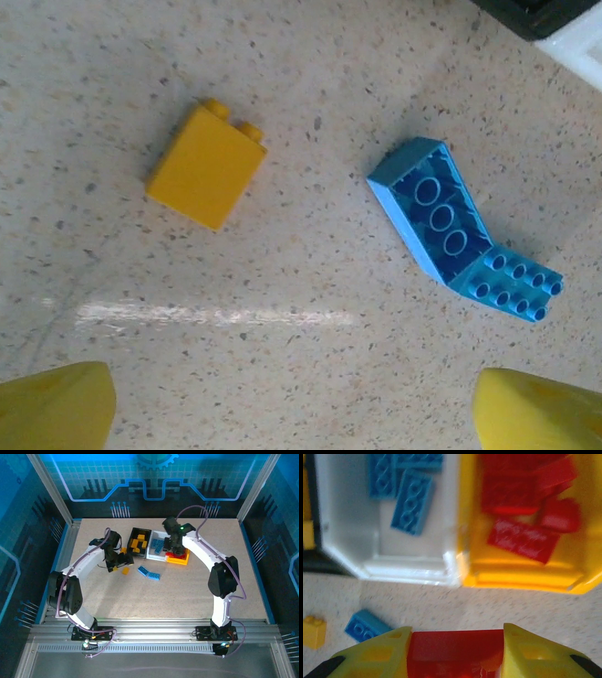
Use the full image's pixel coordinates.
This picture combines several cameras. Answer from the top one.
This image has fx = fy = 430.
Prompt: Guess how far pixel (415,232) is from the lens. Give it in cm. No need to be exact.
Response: 19 cm.

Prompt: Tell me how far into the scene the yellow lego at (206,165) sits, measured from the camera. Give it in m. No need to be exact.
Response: 0.16 m.

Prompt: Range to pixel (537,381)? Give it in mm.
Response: 83 mm.

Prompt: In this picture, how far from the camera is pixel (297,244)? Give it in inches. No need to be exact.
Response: 8 in.

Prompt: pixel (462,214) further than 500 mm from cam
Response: No.

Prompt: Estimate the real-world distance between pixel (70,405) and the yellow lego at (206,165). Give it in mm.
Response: 100 mm.

